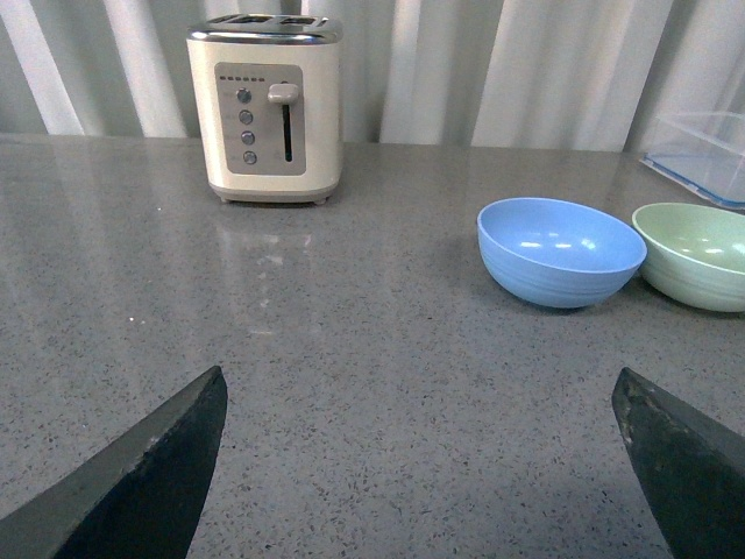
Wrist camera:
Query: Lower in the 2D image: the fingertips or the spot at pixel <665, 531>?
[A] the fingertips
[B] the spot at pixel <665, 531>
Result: B
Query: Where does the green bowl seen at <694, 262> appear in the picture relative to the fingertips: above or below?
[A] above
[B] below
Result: A
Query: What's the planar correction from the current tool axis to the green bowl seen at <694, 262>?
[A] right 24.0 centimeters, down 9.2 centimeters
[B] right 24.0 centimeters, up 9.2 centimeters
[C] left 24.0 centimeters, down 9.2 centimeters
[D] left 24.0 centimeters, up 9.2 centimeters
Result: A
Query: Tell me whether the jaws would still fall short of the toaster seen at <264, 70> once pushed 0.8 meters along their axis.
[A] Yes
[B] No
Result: B
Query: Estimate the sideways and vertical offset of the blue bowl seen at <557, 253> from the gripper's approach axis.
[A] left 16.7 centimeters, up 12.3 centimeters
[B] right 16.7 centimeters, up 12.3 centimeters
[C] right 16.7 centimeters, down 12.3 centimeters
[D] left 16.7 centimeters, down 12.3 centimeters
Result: C
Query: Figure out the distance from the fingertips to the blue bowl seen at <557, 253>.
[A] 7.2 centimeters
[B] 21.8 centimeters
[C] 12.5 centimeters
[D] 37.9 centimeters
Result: D
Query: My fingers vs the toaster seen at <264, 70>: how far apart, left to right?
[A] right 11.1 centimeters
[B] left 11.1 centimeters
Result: B
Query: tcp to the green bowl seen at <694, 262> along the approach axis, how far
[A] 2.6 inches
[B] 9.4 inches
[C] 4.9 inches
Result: B
